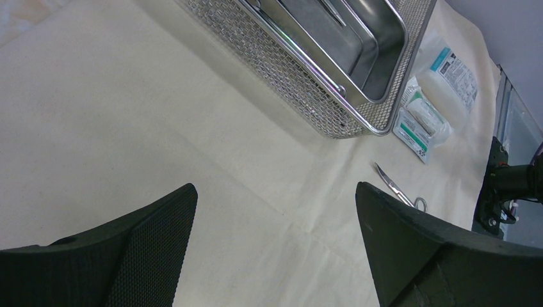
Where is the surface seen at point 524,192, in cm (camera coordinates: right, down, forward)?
(43.7, 6.8, 48.1)

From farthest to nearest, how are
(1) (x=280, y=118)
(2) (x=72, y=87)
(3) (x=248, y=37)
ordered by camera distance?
1. (1) (x=280, y=118)
2. (3) (x=248, y=37)
3. (2) (x=72, y=87)

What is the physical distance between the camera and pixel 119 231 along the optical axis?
0.268 feet

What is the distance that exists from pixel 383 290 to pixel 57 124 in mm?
235

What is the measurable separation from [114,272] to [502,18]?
0.810 meters

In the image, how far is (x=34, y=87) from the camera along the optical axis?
0.196 meters

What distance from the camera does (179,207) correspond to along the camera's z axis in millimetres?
122

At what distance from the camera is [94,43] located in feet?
0.722

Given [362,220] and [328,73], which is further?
[328,73]

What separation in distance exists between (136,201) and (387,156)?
1.054 ft

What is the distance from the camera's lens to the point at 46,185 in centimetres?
19.2

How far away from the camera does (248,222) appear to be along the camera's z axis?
266mm

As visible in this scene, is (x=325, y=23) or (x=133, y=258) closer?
(x=133, y=258)

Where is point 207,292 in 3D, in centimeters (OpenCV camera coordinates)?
(-5.9, 12.0, 23.7)

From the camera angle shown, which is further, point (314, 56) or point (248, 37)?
point (314, 56)

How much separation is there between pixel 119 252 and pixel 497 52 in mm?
850

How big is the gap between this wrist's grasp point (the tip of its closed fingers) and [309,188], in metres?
0.167

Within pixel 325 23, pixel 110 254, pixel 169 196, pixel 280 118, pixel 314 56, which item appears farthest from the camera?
pixel 325 23

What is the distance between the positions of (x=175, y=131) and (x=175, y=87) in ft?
0.132

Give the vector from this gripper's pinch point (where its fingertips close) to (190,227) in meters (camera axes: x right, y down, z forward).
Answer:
(-0.043, 0.018, -0.011)

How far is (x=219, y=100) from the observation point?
0.269 m

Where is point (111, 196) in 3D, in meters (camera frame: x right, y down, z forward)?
(-0.127, 0.033, 0.211)

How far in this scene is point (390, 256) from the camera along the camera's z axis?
0.104m

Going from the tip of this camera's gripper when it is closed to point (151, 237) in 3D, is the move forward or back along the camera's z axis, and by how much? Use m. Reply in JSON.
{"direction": "back", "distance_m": 0.055}

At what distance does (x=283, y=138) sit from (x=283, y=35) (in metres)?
0.109

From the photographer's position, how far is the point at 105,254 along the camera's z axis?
7.0 centimetres

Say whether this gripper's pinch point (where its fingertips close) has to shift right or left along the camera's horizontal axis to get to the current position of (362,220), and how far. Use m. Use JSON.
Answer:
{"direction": "right", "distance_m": 0.043}
